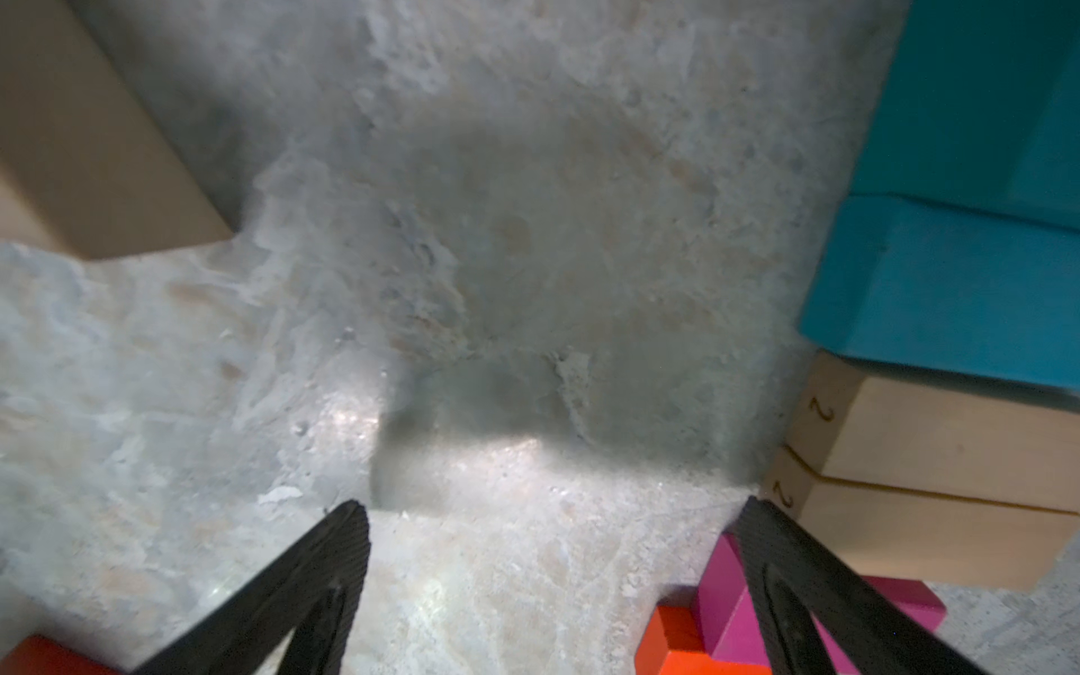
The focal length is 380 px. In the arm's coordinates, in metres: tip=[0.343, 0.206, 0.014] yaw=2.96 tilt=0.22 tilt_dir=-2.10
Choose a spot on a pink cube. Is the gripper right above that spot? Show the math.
Pink cube: pixel (725, 617)
Going straight down, the gripper lands at: (548, 516)
Error right in the picture ≈ 0.049 m
Error up in the picture ≈ -0.025 m
Picture right, in the arm's axes = (cos(yaw), sin(yaw)) = (cos(2.96), sin(2.96)) = (-0.984, 0.181)
Picture up, in the arm's axes = (-sin(yaw), cos(yaw)) = (-0.181, -0.984)
Move = error right * picture right + error up * picture up = 0.049 * (-0.984, 0.181) + (-0.025) * (-0.181, -0.984) = (-0.044, 0.033) m
New position = tip + move = (0.343, 0.206) + (-0.044, 0.033) = (0.299, 0.239) m
Distance to move = sqrt((-0.044)^2 + 0.033^2) = 0.055 m
Lined up (within 0.02 m)? 0.055 >= 0.02, so no
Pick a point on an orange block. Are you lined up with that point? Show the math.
Orange block: pixel (669, 650)
Going straight down, the gripper lands at: (548, 516)
Error right in the picture ≈ 0.034 m
Error up in the picture ≈ -0.036 m
Picture right, in the arm's axes = (cos(yaw), sin(yaw)) = (cos(2.96), sin(2.96)) = (-0.984, 0.181)
Picture up, in the arm's axes = (-sin(yaw), cos(yaw)) = (-0.181, -0.984)
Move = error right * picture right + error up * picture up = 0.034 * (-0.984, 0.181) + (-0.036) * (-0.181, -0.984) = (-0.027, 0.042) m
New position = tip + move = (0.343, 0.206) + (-0.027, 0.042) = (0.316, 0.248) m
Distance to move = sqrt((-0.027)^2 + 0.042^2) = 0.050 m
Lined up (within 0.02 m)? 0.050 >= 0.02, so no
